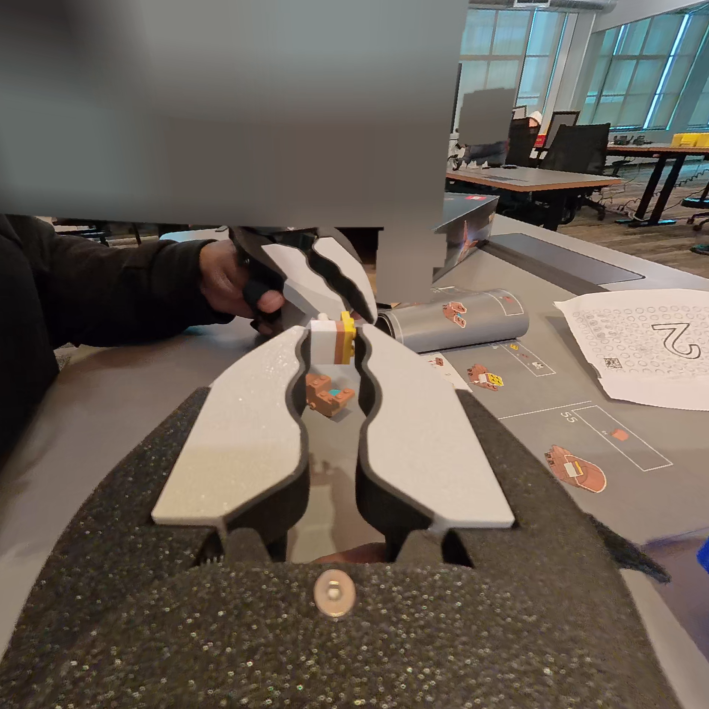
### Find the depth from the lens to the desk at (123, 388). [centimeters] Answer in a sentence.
The desk at (123, 388) lies at roughly 28.2 cm from the camera.

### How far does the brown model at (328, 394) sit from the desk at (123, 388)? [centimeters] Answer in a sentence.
Going straight from the desk at (123, 388) to the brown model at (328, 394) covers 18.0 cm.

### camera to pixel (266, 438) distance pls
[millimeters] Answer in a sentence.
Pixel (266, 438) is at a depth of 78 mm.

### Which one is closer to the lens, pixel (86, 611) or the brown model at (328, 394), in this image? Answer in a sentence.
For pixel (86, 611) versus the brown model at (328, 394), closer to the camera is pixel (86, 611).

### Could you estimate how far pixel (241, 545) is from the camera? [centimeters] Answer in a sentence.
The camera is separated from pixel (241, 545) by 5.7 cm.

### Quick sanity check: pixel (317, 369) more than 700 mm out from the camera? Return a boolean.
False

